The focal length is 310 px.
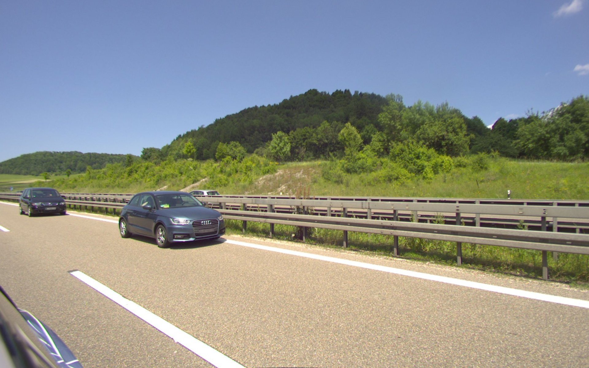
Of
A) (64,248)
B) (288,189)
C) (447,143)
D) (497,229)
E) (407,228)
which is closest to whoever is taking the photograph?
(497,229)

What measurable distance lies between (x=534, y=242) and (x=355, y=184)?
29767mm

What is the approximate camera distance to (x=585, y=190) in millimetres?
20958

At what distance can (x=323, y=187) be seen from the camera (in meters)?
37.2

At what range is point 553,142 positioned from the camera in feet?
136

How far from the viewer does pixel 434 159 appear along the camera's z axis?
32506 mm

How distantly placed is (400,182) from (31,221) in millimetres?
29286

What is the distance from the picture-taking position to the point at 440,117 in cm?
4681

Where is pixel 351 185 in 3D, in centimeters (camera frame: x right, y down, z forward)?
(706, 33, 3535)

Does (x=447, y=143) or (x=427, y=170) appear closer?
(x=427, y=170)

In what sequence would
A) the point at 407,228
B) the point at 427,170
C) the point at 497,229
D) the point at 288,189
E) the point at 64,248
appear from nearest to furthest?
the point at 497,229 < the point at 407,228 < the point at 64,248 < the point at 427,170 < the point at 288,189

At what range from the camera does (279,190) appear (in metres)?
42.0

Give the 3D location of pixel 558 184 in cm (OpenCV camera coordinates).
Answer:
(1967, 9, 2244)

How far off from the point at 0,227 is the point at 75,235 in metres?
6.01

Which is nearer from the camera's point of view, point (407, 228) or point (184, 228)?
point (407, 228)

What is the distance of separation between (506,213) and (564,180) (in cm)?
2410

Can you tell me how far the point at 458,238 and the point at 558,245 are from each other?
4.64ft

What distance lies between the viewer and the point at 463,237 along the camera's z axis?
5.74 meters

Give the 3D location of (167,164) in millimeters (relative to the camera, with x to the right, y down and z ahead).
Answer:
(-31239, -4581, 77995)

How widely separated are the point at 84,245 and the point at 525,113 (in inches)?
2247

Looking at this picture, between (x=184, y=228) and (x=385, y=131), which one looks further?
(x=385, y=131)

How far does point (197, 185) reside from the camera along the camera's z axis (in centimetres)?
5877

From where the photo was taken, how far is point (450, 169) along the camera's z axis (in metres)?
30.9
